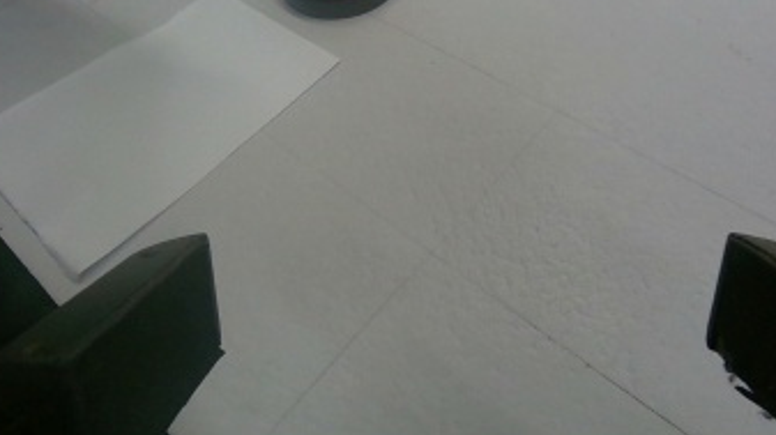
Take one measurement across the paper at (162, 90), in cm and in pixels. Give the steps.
Physical size: about 15.6 cm
Endpoints: (18, 216), (256, 9)
Apparent size = sqrt((256 - 18)^2 + (216 - 9)^2) = 315 px
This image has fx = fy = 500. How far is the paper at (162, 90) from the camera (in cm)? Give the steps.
Distance = focal length * physical size / apparent size = 500 * 15.6 / 315 = 24.8 cm
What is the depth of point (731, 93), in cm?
22.8
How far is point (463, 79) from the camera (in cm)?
24.3
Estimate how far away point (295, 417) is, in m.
0.168
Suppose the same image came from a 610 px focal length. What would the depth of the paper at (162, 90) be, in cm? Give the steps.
Distance = focal length * physical size / apparent size = 610 * 15.6 / 315 = 30.2 cm
